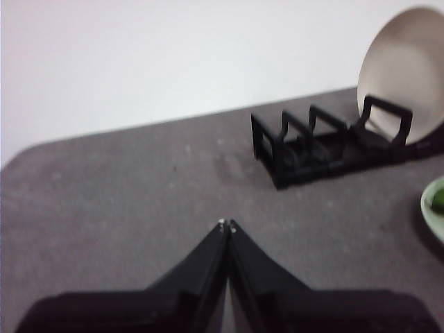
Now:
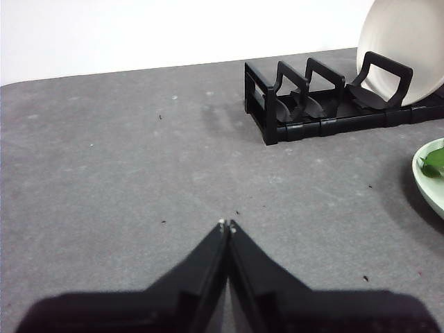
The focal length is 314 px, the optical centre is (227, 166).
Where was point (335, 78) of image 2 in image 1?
[338, 124]
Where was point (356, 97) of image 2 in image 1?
[360, 138]
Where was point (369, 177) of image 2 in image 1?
[380, 218]
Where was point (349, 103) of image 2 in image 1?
[355, 144]
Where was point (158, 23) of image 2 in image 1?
[169, 81]
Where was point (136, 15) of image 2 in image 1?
[149, 76]
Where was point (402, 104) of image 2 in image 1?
[406, 143]
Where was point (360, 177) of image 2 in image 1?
[371, 219]
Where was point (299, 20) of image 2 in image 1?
[300, 67]
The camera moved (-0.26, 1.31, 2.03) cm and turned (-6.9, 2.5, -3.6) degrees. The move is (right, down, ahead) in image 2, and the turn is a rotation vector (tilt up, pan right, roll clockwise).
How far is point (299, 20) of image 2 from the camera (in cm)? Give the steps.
Match in image 1: (300, 67)
Lens distortion: small
Corrected for the turn = (300, 67) rotated by (6.9, -2.5, 3.6) degrees = (296, 29)
Shift in y = 29 - 20 = 9 px, too small to triangulate
Estimated depth: about 75.7 cm
